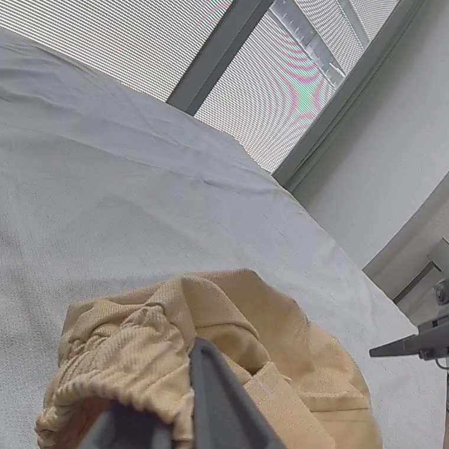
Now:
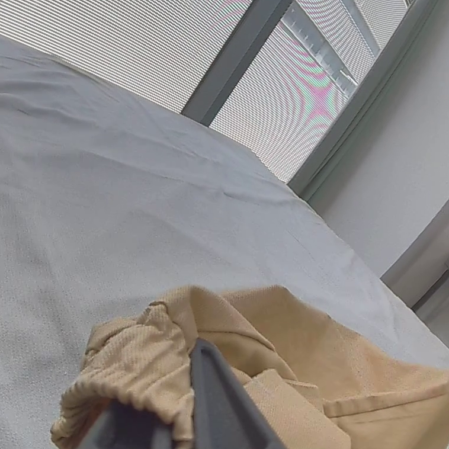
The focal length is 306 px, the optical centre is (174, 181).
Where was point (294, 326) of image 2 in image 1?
[254, 308]
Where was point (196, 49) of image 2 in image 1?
[182, 38]
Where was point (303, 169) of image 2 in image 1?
[288, 160]
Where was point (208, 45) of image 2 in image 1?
[195, 34]
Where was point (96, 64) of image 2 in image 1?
[81, 51]
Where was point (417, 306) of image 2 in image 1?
[399, 298]
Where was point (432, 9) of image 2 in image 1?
[421, 4]
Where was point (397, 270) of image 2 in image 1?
[379, 261]
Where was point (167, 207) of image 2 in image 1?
[144, 193]
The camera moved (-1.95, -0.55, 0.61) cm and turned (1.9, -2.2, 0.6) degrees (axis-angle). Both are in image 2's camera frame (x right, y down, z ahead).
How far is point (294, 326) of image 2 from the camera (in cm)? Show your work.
In image 1: (254, 308)
Lens distortion: too large to triangulate
Depth ≈ 21.4 cm
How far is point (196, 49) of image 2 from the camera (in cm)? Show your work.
In image 1: (182, 38)
Lens distortion: too large to triangulate
Depth ≈ 138.9 cm
